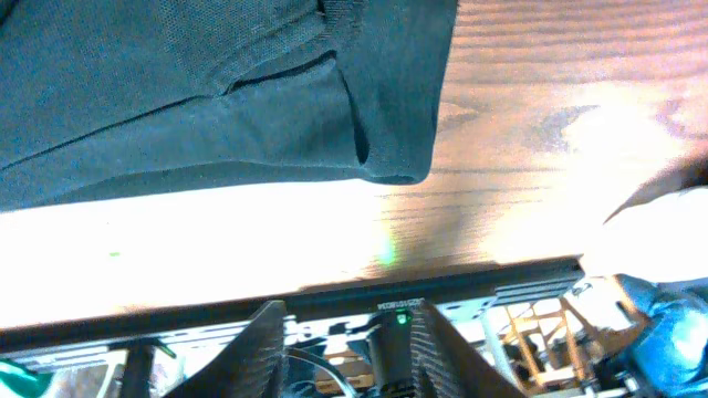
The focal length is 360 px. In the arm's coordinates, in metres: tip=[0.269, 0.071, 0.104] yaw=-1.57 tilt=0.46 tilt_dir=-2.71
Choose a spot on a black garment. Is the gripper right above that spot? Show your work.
Black garment: at (170, 95)
Spot straight below the gripper: (302, 91)
Offset right in the image ≈ -0.058 m
Offset up in the image ≈ 0.006 m
Image right, in the arm's axes = (cos(yaw), sin(yaw)) = (cos(-1.57), sin(-1.57)) = (0.001, -1.000)
Image up, in the arm's axes = (-sin(yaw), cos(yaw)) = (1.000, 0.001)
Move = offset right × image right + offset up × image up = -0.058 × (0.001, -1.000) + 0.006 × (1.000, 0.001) = (0.006, 0.058) m
Target = tip + move = (0.269, 0.071) + (0.006, 0.058) = (0.275, 0.129) m
Length of the move = √(0.006² + 0.058²) = 0.058 m
Lined up (within 0.02 m)? 0.058 ≥ 0.02, so no
